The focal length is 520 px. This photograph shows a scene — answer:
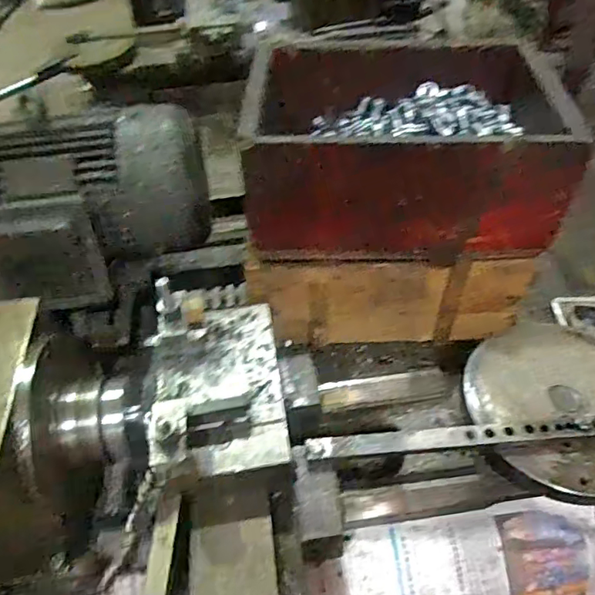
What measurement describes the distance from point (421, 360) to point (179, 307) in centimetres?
37.4

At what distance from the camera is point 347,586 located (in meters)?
0.52

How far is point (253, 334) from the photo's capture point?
523mm

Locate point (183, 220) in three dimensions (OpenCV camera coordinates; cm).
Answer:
(-15.0, -10.0, 68.7)

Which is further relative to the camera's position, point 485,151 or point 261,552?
point 485,151

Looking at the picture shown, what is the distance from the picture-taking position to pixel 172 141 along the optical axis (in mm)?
640

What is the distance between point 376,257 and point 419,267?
0.177ft

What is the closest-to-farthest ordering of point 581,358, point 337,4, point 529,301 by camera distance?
point 581,358 → point 529,301 → point 337,4

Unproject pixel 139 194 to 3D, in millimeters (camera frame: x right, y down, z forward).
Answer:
(-194, -127, 646)

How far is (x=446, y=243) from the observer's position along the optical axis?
605mm

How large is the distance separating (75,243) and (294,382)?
0.977ft

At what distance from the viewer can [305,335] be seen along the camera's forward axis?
2.333 ft

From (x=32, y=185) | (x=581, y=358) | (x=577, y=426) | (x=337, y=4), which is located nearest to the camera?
(x=577, y=426)

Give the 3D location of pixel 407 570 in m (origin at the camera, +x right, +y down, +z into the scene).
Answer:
(0.111, 0.276, 0.523)

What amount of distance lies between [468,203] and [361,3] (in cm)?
81.2

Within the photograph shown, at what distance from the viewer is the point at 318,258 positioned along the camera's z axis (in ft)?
2.13

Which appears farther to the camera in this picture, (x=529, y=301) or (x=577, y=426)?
(x=529, y=301)

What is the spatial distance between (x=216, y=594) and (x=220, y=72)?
3.647 feet

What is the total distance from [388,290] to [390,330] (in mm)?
75

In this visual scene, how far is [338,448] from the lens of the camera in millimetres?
479

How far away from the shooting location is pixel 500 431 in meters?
0.48

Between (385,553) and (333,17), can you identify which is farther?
(333,17)

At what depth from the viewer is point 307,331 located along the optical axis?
70.9 cm
